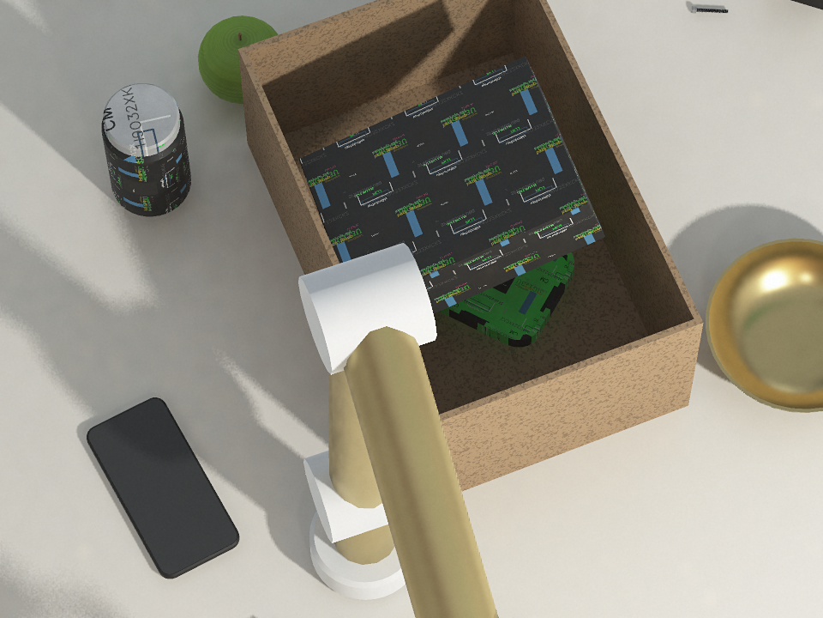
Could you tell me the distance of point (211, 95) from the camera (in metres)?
3.048

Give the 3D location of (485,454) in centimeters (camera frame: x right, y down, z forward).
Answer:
(6.2, 12.1, 283.2)

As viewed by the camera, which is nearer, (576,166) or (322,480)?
(322,480)

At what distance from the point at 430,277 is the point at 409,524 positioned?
487 mm

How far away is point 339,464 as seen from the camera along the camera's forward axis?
2628 millimetres

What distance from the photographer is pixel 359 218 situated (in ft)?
9.214

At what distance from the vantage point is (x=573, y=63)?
2867 mm

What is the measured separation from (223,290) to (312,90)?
0.628 ft

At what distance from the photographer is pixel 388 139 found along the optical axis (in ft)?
9.304

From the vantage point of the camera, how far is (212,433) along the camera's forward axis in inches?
114.53

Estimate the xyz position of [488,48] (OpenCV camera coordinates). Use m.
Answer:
(0.068, -0.232, 3.037)

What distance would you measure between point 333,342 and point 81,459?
0.616 m

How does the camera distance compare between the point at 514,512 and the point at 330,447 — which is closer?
the point at 330,447

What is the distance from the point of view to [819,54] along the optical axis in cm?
306.4

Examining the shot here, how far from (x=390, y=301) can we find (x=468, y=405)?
40.7cm

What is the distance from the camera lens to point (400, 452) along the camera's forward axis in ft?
7.617
